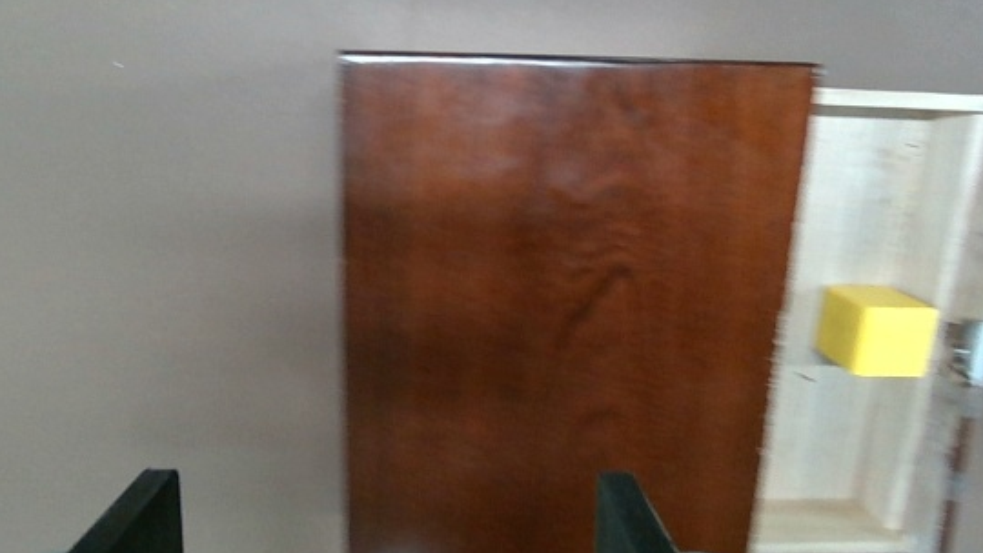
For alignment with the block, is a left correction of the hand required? no
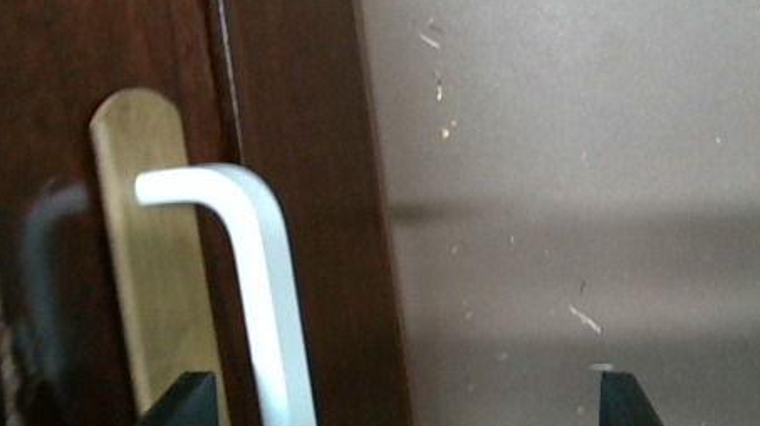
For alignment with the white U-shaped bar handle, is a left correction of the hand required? yes
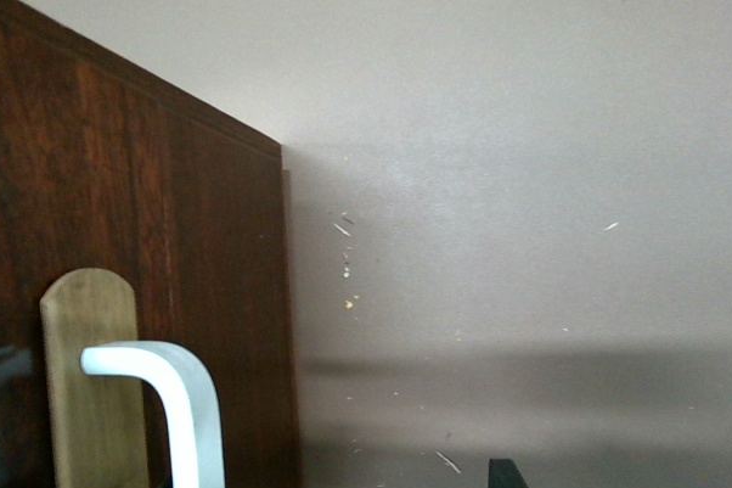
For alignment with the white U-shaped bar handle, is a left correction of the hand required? yes
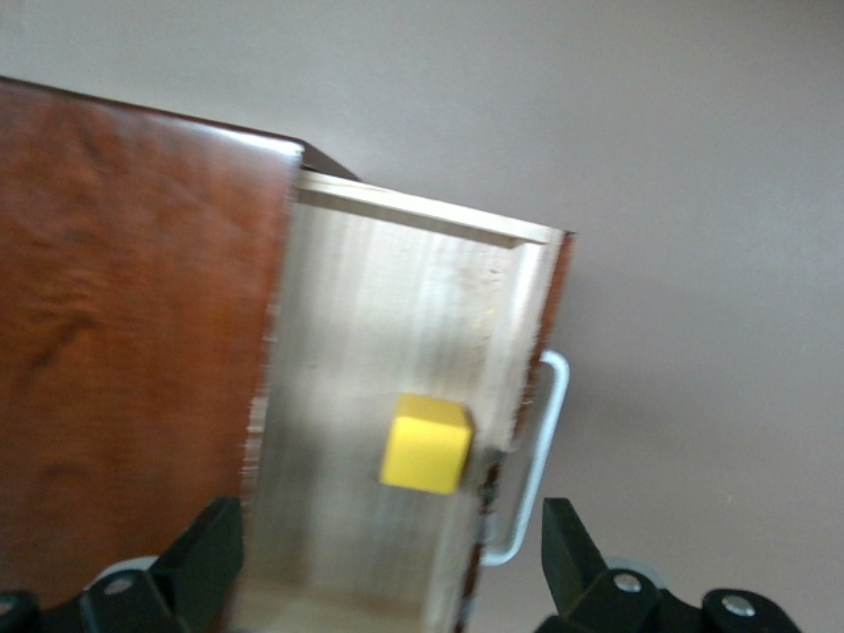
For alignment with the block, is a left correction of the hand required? no
